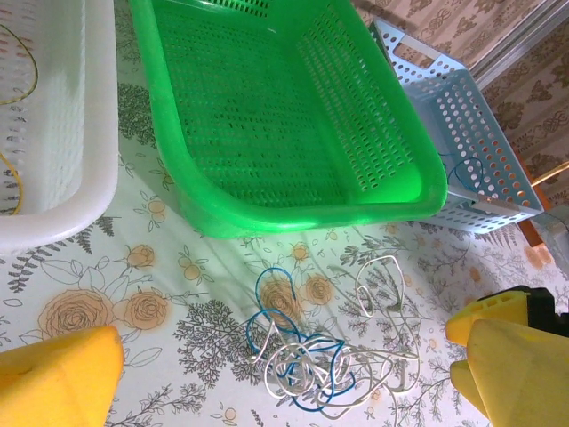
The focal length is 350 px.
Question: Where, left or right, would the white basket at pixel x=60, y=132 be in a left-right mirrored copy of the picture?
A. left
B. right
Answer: B

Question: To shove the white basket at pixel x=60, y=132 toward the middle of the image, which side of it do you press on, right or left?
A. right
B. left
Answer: B

